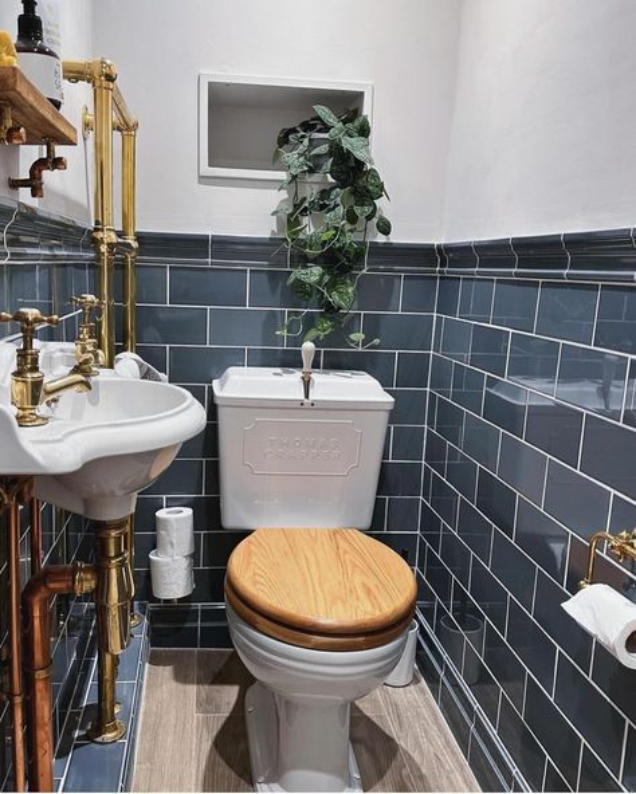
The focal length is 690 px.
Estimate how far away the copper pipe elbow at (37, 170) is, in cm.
114.9
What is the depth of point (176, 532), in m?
1.96
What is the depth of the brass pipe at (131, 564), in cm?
196.6
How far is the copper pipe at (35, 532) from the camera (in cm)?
116.6
